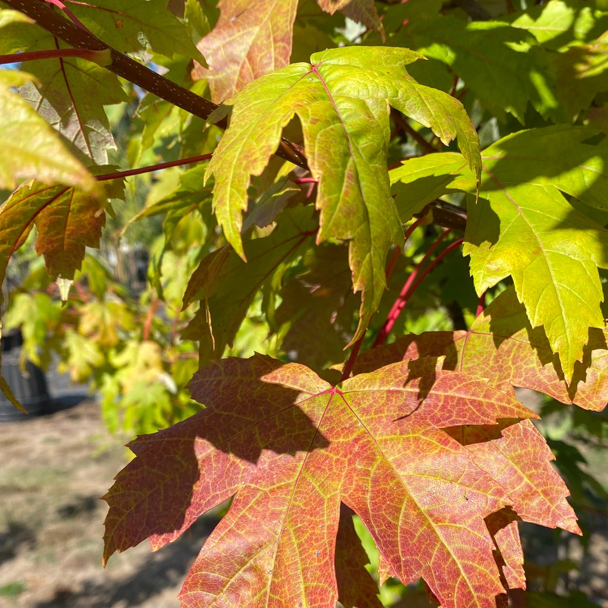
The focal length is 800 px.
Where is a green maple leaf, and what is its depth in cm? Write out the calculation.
Position in the image: (337, 147)
Endpoints: (216, 209), (445, 94)
Size in pixels = sqrt((445 - 216)^2 + (209 - 94)^2) = 256 px
Actual size: about 6.5 cm
Depth = focal length * actual size / size in pixels = 800 * 6.5 / 256 = 20.3 cm
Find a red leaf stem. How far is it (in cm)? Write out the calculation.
Position in the image: (414, 286)
Endpoints: (372, 345), (447, 231)
Size in pixels = sqrt((447 - 372)^2 + (345 - 231)^2) = 136 px
Actual size: about 4.7 cm
Depth = focal length * actual size / size in pixels = 800 * 4.7 / 136 = 27.6 cm
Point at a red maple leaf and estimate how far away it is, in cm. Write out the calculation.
Position in the image: (296, 499)
Endpoints: (106, 550), (546, 443)
Size in pixels = sqrt((546 - 106)^2 + (550 - 443)^2) = 453 px
Actual size: about 12.2 cm
Depth = focal length * actual size / size in pixels = 800 * 12.2 / 453 = 21.5 cm
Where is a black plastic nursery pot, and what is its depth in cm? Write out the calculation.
Position in the image: (16, 381)
Endpoints: (13, 331), (13, 421)
Size in pixels = 421 - 331 = 90 px
Actual size: about 29.0 cm
Depth = focal length * actual size / size in pixels = 800 * 29.0 / 90 = 257.8 cm
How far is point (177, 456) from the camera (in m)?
0.227
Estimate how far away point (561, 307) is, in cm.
20.8
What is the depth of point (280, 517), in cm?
21.8
